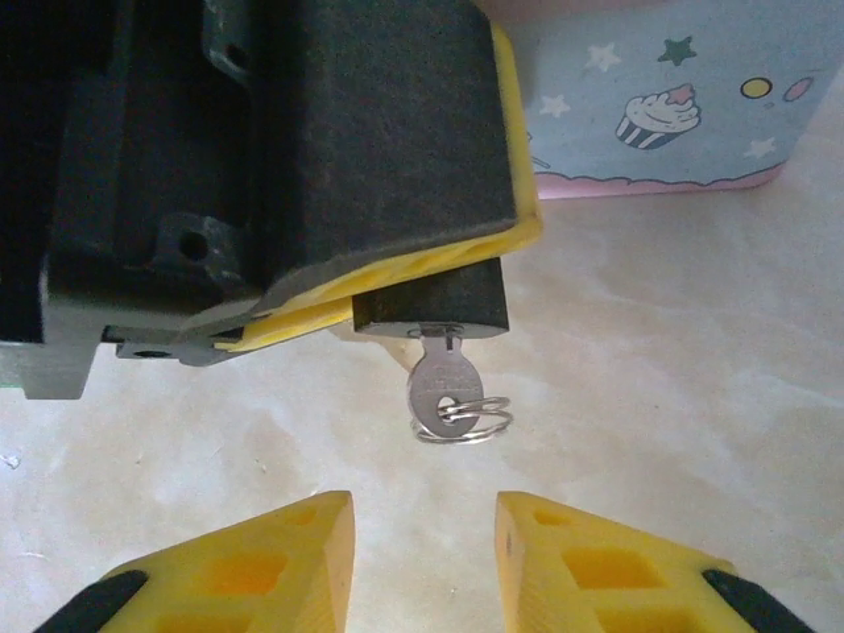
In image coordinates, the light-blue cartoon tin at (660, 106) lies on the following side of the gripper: right.
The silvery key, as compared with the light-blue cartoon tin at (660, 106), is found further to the left in the image.
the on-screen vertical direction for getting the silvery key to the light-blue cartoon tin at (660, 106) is up
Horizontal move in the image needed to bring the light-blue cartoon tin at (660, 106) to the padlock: left.
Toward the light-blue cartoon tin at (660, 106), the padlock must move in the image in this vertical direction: up.
